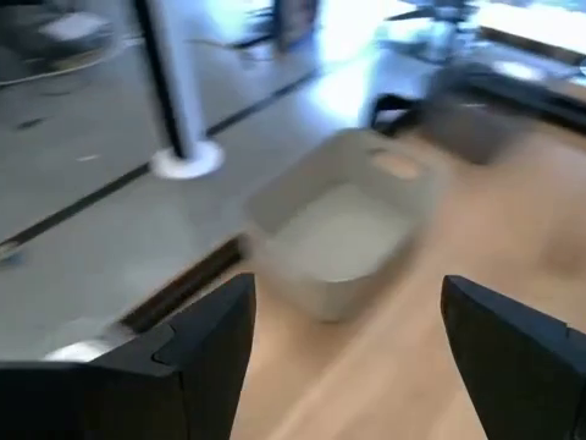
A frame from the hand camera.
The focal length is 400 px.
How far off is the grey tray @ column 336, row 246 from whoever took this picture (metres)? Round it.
0.44

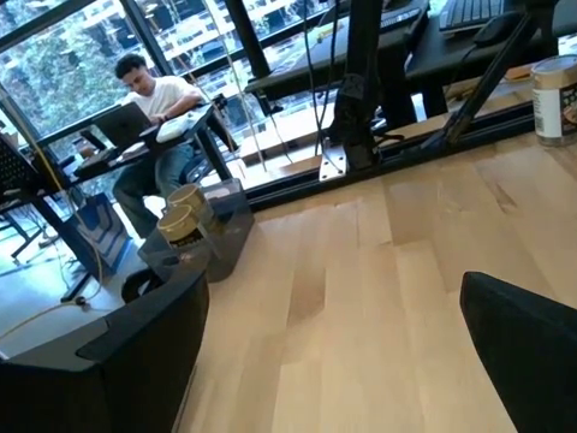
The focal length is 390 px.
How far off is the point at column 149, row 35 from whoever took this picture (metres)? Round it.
3.34

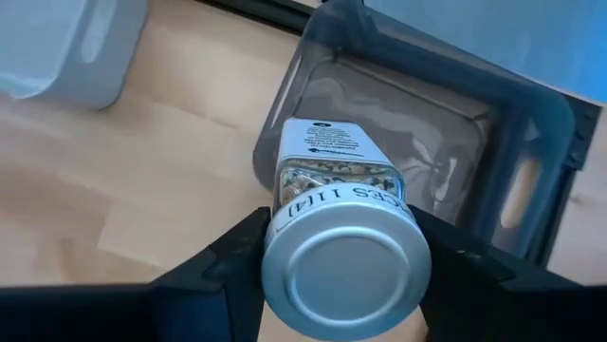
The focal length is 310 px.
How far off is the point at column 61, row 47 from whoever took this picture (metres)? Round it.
0.20

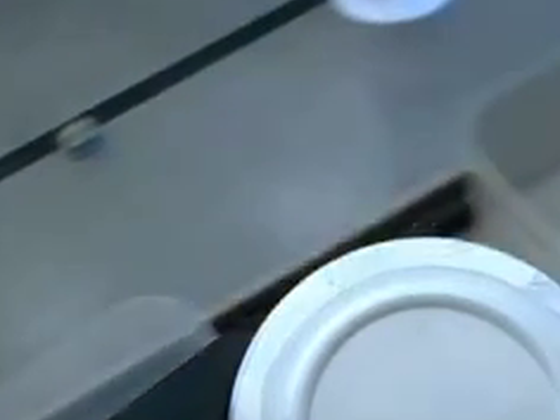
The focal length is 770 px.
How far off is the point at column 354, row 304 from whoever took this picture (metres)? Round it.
0.08

